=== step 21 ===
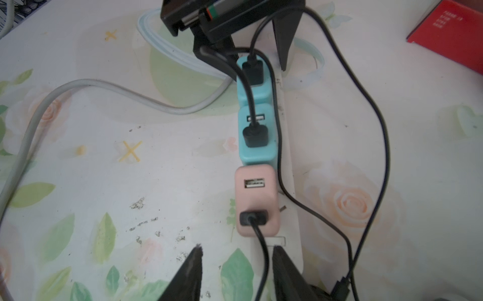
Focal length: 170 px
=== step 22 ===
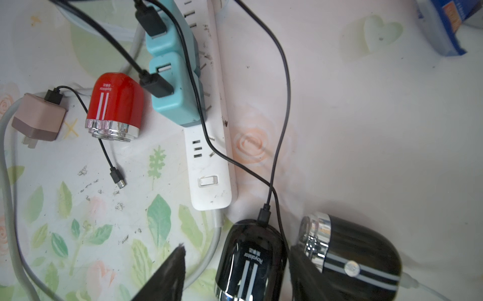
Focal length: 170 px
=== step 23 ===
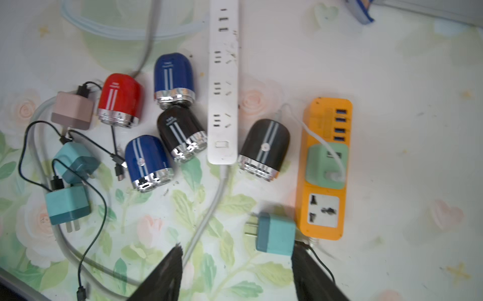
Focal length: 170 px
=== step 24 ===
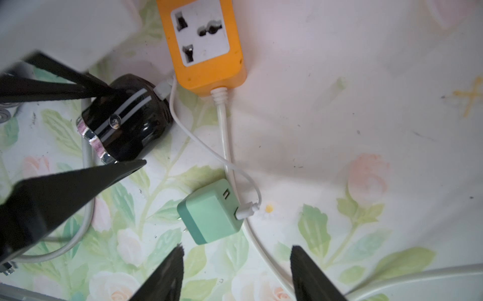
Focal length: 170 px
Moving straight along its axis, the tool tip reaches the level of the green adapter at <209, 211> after 42 mm.
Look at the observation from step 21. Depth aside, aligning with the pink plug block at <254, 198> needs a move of 11 mm to the right and 17 mm up.
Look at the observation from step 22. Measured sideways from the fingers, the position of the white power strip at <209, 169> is 27 mm to the left.
